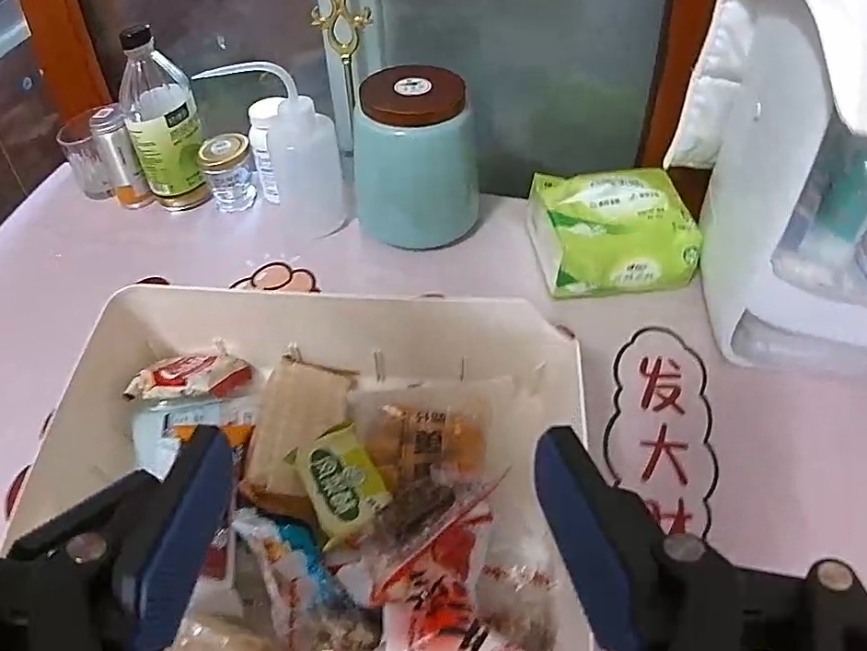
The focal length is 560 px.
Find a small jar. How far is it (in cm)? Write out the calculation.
Pixel: (225, 157)
Edges: (221, 135), (235, 212)
Span in pixels = sqrt((235 - 221)**2 + (212 - 135)**2) = 78 px
Physical span ~ 8.0 cm
Distance = focal length * physical span / span in pixels = 560 * 8.0 / 78 = 57.4 cm
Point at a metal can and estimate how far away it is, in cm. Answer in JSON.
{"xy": [107, 124], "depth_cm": 51.7}
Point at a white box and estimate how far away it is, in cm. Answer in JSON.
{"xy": [398, 341], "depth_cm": 37.7}
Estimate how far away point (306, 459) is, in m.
0.307
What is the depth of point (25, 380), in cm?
43.5
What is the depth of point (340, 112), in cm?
56.1
